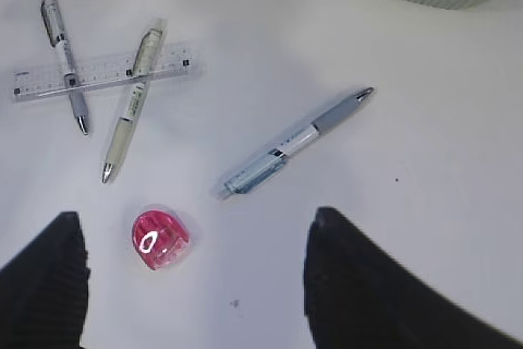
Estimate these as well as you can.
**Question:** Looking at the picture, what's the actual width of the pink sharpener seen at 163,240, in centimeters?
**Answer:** 4.1

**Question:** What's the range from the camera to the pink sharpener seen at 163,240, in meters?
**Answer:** 0.404

